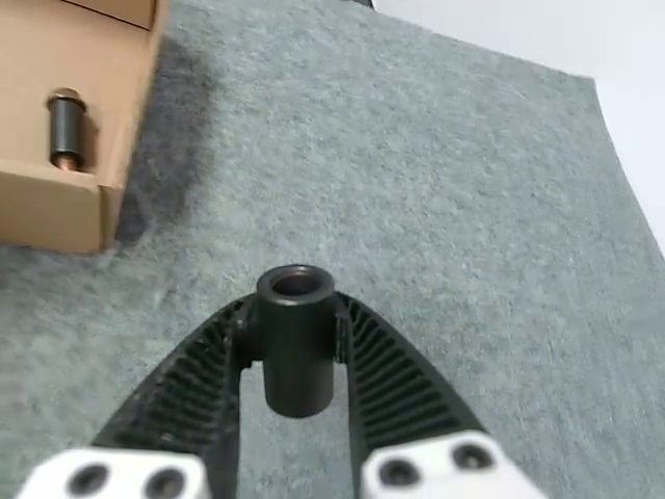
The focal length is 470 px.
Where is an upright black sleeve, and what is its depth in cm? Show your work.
Pixel: (296, 344)
Edge pixels: (286, 416), (292, 265)
Size in pixels = √((292 − 286)² + (416 − 265)²) = 151 px
Physical size ≈ 4.2 cm
Depth = focal length × physical size ÷ size in pixels = 470 × 4.2 ÷ 151 = 13.1 cm
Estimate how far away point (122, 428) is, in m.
0.083
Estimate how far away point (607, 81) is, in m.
0.531
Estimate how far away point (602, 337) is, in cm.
35.0
